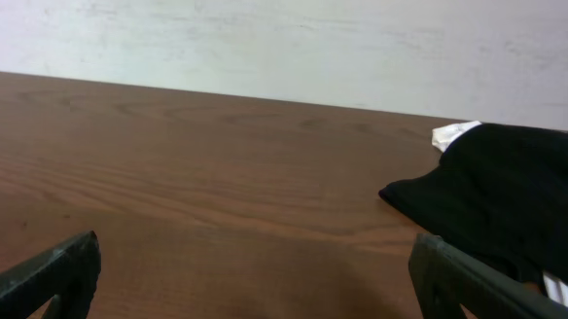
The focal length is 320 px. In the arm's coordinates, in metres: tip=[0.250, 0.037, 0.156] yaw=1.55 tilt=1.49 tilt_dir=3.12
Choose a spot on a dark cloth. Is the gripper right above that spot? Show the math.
Dark cloth: pixel (488, 201)
Going straight down, the gripper lands: below the picture
Gap right in the picture ≈ 0.262 m
Gap up in the picture ≈ 0.210 m
Picture right, in the arm's axes = (cos(yaw), sin(yaw)) = (cos(1.55), sin(1.55)) = (0.021, 1.000)
Picture up, in the arm's axes = (-sin(yaw), cos(yaw)) = (-1.000, 0.021)
Move = gap right × picture right + gap up × picture up = 0.262 × (0.021, 1.000) + 0.210 × (-1.000, 0.021) = (-0.204, 0.266) m
Target = tip + move = (0.250, 0.037) + (-0.204, 0.266) = (0.046, 0.303) m
Distance to move = √((-0.204)² + 0.266²) = 0.335 m
Lined up (within 0.02 m)? 0.335 ≥ 0.02, so no
